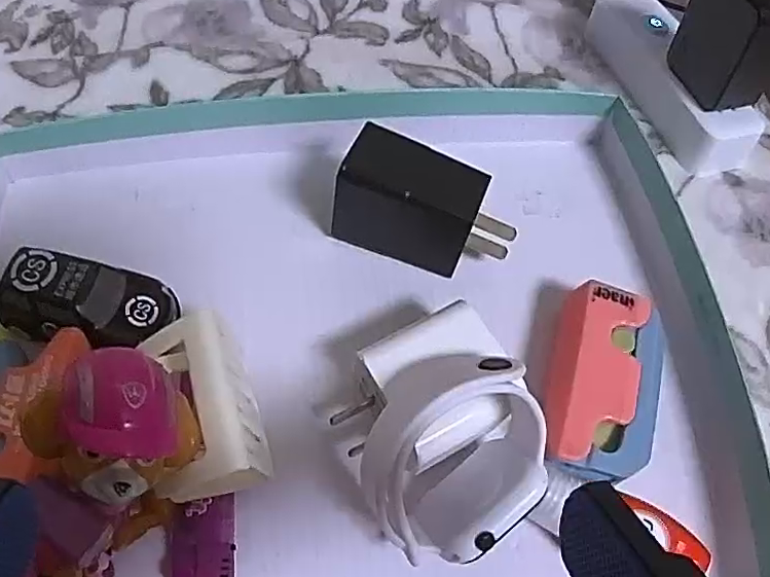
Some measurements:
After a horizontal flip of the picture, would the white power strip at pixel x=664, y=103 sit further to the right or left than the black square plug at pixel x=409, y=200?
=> left
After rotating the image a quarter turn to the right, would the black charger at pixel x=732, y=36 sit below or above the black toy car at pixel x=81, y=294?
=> below
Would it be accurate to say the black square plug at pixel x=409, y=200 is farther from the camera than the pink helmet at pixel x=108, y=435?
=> yes
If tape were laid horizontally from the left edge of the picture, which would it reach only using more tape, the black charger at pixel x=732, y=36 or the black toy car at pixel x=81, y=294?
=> the black charger
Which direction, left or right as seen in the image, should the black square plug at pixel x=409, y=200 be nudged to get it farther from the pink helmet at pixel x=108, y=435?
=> right
